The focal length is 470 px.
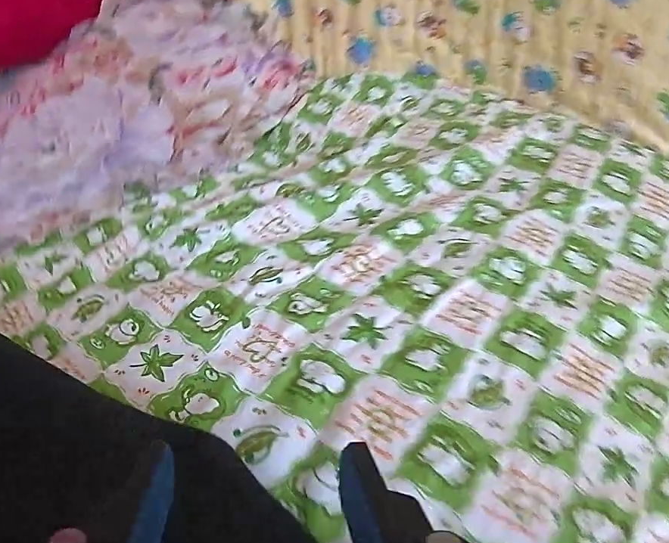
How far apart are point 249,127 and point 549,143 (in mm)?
310

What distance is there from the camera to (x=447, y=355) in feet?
0.822

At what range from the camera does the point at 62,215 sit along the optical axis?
0.361 meters

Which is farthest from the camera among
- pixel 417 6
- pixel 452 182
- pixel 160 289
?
pixel 417 6

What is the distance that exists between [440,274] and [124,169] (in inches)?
12.61

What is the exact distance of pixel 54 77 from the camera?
39.9 centimetres

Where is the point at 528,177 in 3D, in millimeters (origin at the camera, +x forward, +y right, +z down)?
(379, 171, -85)

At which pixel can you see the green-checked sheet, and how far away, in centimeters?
(561,364), 24.4 centimeters

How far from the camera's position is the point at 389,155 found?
1.390 feet

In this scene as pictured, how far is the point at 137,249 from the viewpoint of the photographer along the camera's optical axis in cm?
33.1

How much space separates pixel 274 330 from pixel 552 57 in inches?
15.89

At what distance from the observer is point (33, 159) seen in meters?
0.370

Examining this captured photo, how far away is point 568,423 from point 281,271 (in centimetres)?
20.4

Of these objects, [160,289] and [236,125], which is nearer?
[160,289]

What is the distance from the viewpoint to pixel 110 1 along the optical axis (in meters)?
0.445

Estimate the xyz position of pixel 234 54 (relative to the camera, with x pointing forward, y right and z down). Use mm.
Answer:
(498, -106, -259)

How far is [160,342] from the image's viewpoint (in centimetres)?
25.9

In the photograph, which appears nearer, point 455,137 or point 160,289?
point 160,289
